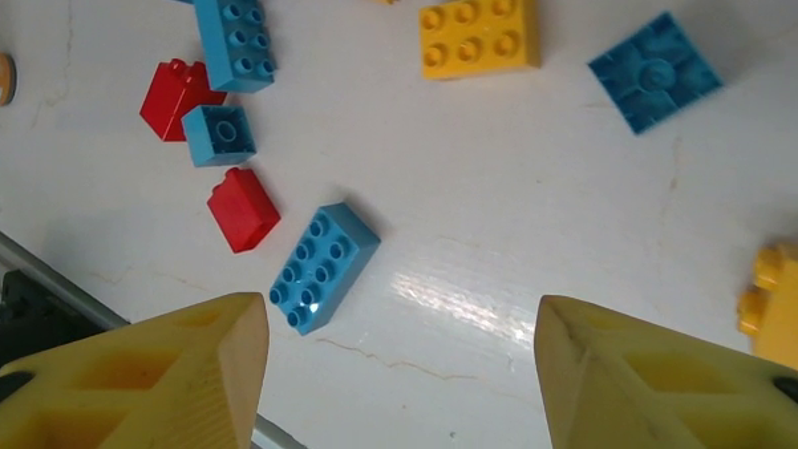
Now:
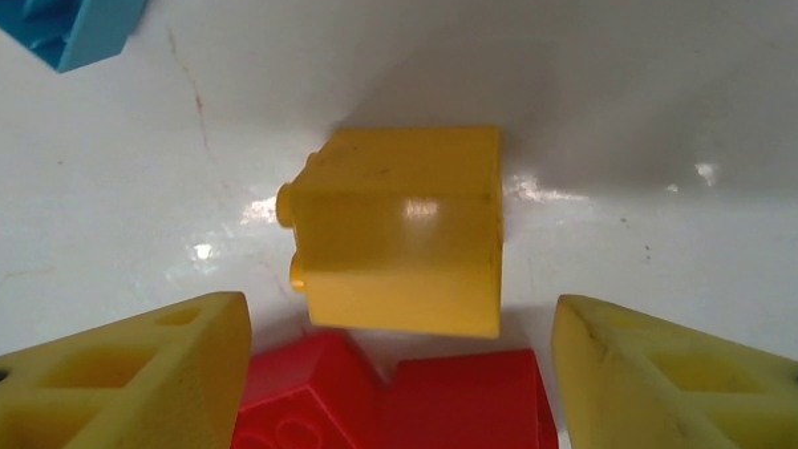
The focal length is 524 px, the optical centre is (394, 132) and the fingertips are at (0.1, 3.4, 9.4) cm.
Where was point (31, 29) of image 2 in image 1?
[626, 106]
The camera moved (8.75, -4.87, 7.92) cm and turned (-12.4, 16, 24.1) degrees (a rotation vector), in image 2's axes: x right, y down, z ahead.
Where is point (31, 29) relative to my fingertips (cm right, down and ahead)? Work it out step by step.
Match in image 1: (626, 106)
Lens distortion: small
Without the rotation = (626, 106) rotated by (12.4, -16, -24.1) degrees = (424, -64)
Parallax in x = 424 − 31 = 393 px
Pixels from centre = 424 − 394 = 30 px
Depth = (focal length × move right − pixels from centre × move ahead) / parallax = (524 × 8.75 − 30 × 7.92) / 393 = (4585 − 237.6) / 393 = 4347.4 / 393 = 11.1 cm
Right of the camera = (x − centre x) × depth / focal length = (31 − 394) × 11.1 / 524 = -7.7 cm
Down from the camera = (y − centre y) × depth / focal length = (29 − 132) × 11.1 / 524 = -2.2 cm
Offset = (right, down, depth) − fingertips = (-7.7, -2.2, 11.1) − (0.1, 3.4, 9.4) = (-7.8, -5.6, 1.7) cm
If I closed now, would that point be between the fingertips? no
